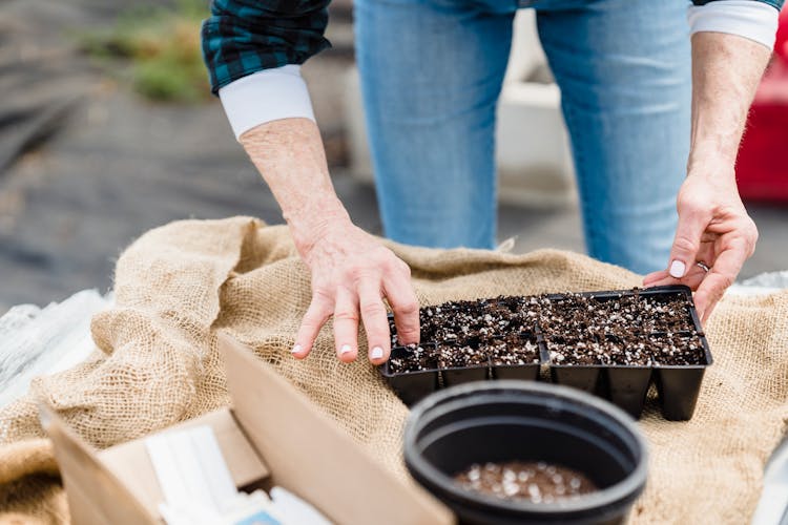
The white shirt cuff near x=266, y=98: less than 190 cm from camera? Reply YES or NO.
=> YES
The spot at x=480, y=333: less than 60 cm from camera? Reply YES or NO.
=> NO
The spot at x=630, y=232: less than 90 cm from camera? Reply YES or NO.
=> NO
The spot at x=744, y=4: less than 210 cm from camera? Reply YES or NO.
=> YES
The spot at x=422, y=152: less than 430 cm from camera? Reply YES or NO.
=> YES
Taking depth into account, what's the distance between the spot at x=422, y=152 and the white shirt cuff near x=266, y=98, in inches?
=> That's roughly 13.7 in.
